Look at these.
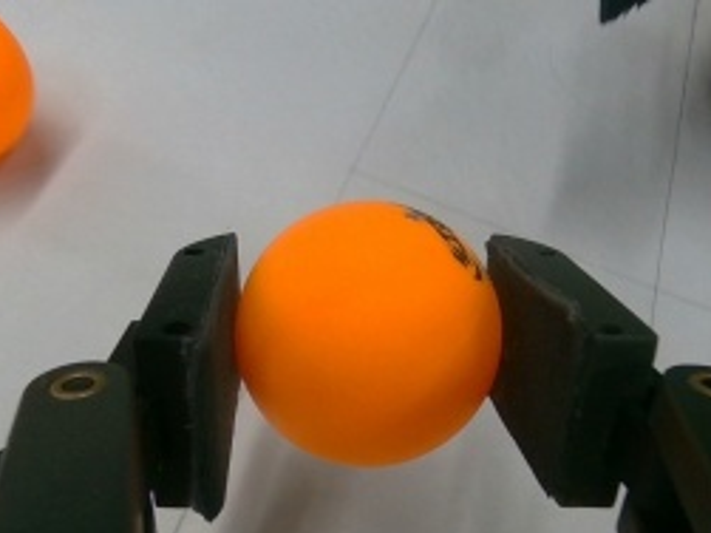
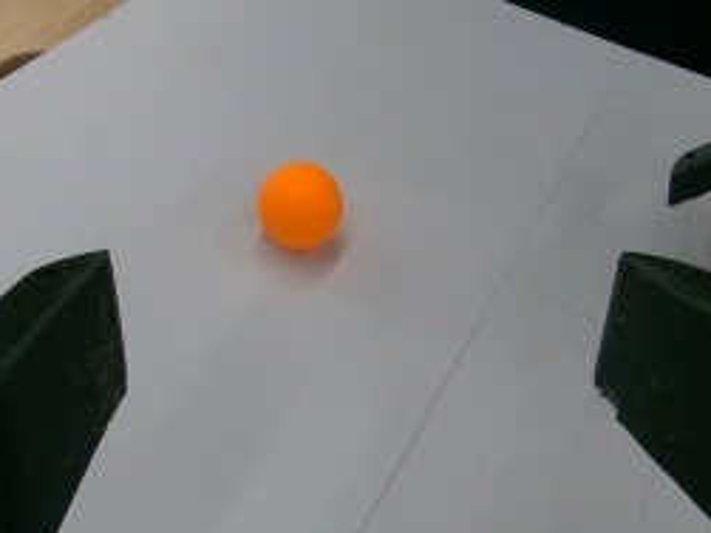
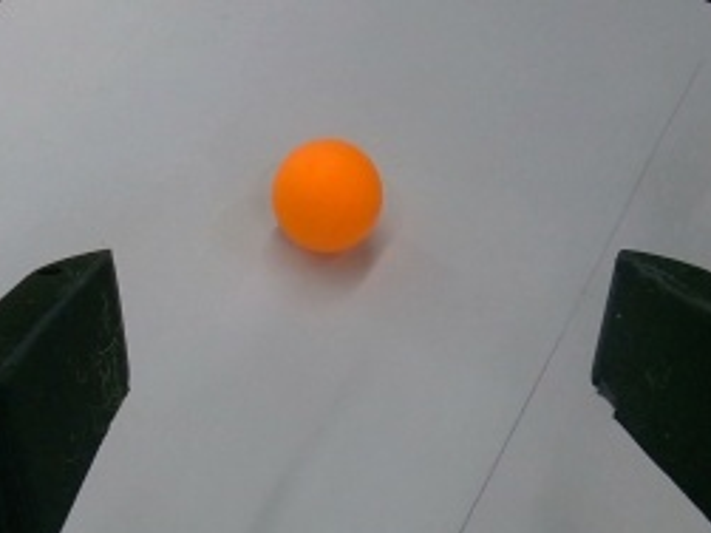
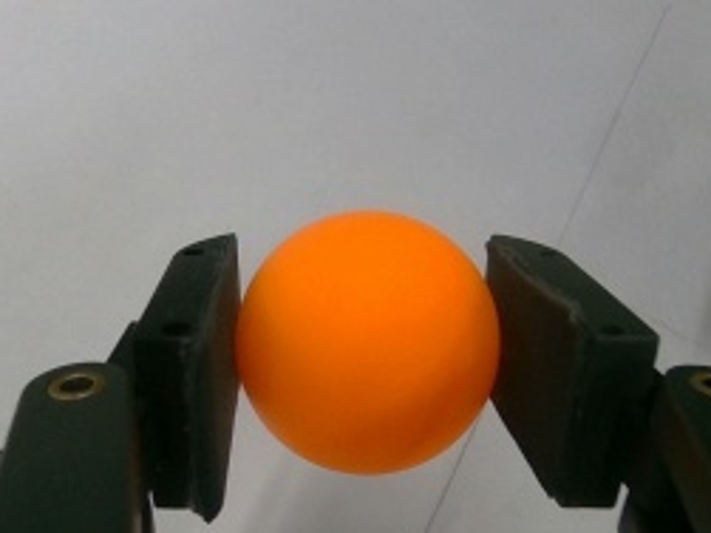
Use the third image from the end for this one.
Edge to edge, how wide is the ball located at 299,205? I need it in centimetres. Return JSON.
{"value_cm": 3.9}
